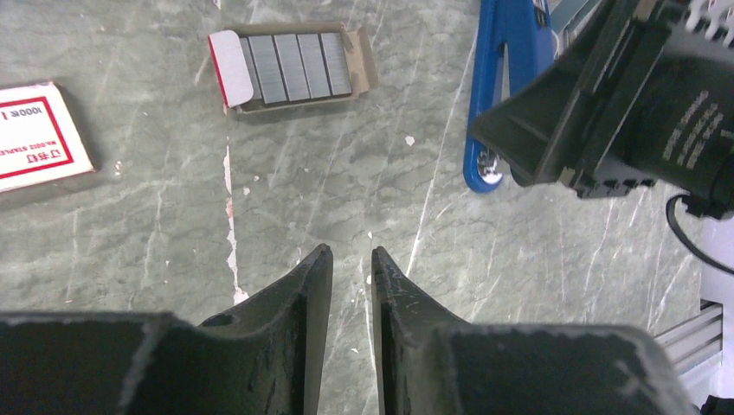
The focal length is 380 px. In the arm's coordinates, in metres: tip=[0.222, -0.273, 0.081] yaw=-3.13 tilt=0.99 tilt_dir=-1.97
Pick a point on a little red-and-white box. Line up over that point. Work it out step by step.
Little red-and-white box: at (44, 156)
Spot straight below the gripper: (288, 239)
Offset right in the picture ≈ -0.106 m
Offset up in the picture ≈ 0.038 m
Picture right, in the arm's axes = (cos(yaw), sin(yaw)) = (cos(-3.13), sin(-3.13)) = (-1.000, -0.012)
Picture up, in the arm's axes = (-sin(yaw), cos(yaw)) = (0.012, -1.000)
Move = offset right × picture right + offset up × picture up = -0.106 × (-1.000, -0.012) + 0.038 × (0.012, -1.000) = (0.106, -0.037) m
Goal = tip + move = (0.222, -0.273) + (0.106, -0.037) = (0.328, -0.310) m
Length of the move = √(0.106² + (-0.037)²) = 0.112 m
Lined up before moving (within 0.02 m)? 0.112 ≥ 0.02, so no
